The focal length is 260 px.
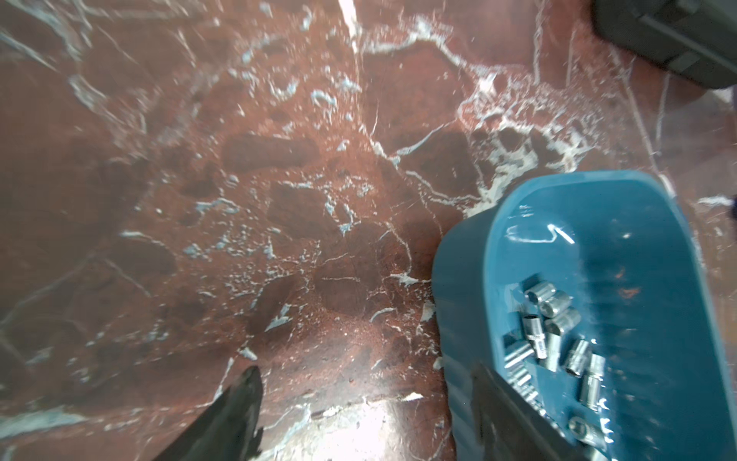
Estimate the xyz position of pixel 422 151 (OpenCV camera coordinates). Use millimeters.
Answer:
(39, -52, 185)

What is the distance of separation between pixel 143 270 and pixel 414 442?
17.4 cm

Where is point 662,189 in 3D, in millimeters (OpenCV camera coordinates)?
(178, -23, 156)

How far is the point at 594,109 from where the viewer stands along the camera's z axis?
25.4cm

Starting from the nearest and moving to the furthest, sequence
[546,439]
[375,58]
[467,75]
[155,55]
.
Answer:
[546,439]
[155,55]
[375,58]
[467,75]

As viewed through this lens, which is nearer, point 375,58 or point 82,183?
point 82,183

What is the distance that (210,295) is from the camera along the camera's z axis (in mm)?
133

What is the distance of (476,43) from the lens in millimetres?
215

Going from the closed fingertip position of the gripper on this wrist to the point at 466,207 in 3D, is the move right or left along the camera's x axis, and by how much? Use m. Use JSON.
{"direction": "right", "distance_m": 0.072}

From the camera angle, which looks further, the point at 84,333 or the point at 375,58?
the point at 375,58

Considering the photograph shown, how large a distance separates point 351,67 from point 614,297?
0.25m

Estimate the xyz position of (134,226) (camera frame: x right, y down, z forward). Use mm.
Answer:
(-115, -1, 127)

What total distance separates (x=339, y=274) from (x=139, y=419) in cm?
11.1

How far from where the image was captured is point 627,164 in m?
0.26

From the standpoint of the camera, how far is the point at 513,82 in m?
0.22

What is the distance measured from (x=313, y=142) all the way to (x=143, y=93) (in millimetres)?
89

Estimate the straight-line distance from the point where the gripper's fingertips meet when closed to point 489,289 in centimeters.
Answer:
5.8

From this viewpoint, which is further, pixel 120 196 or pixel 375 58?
pixel 375 58

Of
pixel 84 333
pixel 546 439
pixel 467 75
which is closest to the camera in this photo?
pixel 546 439

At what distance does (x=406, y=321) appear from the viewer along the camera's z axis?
0.540 ft

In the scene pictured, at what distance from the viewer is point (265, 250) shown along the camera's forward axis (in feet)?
0.47

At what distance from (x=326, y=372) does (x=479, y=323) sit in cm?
8.8

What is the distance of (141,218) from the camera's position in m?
0.13

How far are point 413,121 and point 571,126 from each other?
0.547ft

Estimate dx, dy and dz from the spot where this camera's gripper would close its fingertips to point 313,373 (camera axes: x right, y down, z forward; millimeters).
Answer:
(-30, 24, 48)

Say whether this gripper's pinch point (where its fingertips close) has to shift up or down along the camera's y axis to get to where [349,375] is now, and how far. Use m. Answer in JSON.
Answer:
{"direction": "down", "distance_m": 0.028}

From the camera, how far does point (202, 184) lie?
0.14m
